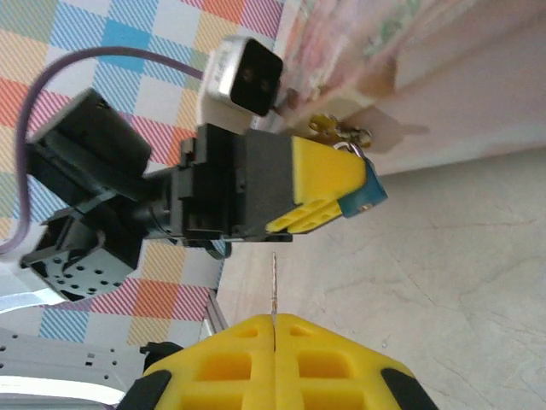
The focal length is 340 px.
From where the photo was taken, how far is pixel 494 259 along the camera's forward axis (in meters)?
0.182

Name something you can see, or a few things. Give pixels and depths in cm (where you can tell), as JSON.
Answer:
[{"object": "pink tin", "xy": [461, 77]}, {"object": "key", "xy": [274, 286]}, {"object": "padlock", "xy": [372, 191], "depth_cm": 16.9}]

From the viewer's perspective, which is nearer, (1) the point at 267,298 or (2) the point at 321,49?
(2) the point at 321,49

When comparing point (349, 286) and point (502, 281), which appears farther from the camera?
point (349, 286)

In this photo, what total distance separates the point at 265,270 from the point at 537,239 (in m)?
0.366

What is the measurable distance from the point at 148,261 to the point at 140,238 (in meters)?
0.512

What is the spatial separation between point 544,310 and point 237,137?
179 mm

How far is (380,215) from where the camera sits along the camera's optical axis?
0.280 metres

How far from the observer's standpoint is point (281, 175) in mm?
172

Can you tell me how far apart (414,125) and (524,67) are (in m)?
0.057

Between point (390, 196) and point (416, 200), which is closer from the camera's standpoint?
point (416, 200)

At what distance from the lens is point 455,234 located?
20.9cm

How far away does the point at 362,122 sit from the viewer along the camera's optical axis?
0.567 ft

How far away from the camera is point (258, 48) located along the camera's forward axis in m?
0.209

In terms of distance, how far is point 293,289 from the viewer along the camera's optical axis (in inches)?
15.68

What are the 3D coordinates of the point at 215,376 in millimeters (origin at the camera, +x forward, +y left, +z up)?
(73, 12, -37)

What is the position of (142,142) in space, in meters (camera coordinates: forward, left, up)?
(0.242, 0.091, 0.046)

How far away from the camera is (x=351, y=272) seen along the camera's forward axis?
300 mm
